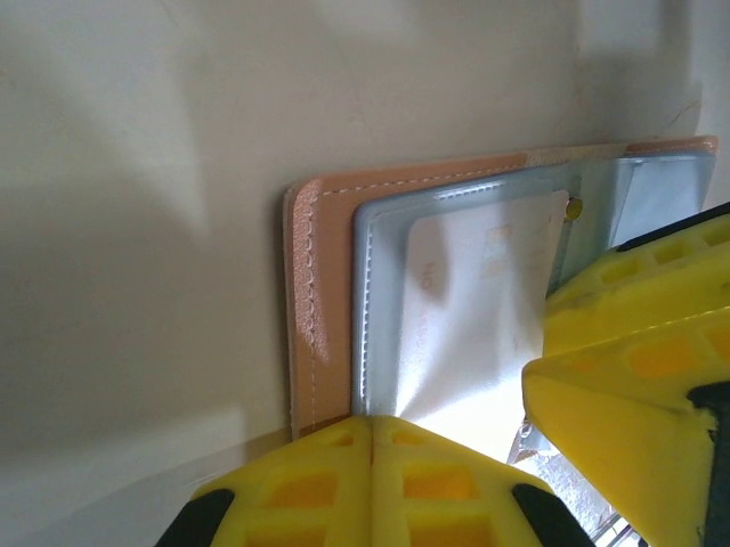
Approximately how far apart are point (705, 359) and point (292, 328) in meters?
0.07

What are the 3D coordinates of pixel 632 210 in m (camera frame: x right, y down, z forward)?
(0.076, -0.018, 0.127)

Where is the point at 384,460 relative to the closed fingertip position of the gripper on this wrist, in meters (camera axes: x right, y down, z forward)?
(0.002, -0.005, -0.022)

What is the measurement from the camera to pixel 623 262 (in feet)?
0.38

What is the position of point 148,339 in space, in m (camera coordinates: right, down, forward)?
(-0.032, 0.010, 0.067)

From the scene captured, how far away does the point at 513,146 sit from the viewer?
9.9cm

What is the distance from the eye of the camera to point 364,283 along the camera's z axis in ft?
0.26

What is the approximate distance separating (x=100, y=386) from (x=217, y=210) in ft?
0.10

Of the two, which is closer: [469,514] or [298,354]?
[469,514]

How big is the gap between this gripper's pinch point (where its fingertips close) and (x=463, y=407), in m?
0.03

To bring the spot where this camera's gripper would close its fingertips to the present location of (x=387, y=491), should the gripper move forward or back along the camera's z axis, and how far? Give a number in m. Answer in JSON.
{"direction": "back", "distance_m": 0.031}

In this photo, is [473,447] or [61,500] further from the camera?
[473,447]

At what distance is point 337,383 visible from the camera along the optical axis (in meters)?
0.09

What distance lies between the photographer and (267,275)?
0.07 metres

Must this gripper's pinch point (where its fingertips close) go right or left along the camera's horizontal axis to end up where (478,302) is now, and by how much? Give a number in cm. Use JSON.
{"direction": "right", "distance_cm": 2.3}

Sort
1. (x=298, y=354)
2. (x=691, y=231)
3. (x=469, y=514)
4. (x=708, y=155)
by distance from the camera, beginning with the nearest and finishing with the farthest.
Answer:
1. (x=469, y=514)
2. (x=298, y=354)
3. (x=691, y=231)
4. (x=708, y=155)

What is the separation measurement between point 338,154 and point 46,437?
60 millimetres

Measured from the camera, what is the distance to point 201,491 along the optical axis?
0.212ft

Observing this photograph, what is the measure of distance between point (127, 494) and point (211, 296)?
3.6cm

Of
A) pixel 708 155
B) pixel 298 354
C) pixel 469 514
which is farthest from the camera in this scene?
pixel 708 155

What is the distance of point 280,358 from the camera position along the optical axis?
0.267 ft

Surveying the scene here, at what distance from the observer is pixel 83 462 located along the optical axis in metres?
0.07

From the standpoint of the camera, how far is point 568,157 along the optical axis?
0.339ft

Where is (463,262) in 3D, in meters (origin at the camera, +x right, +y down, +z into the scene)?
(0.020, -0.002, 0.092)

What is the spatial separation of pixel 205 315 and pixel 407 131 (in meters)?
0.05

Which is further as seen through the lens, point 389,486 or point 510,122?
point 510,122

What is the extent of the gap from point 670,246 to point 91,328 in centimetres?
12.5
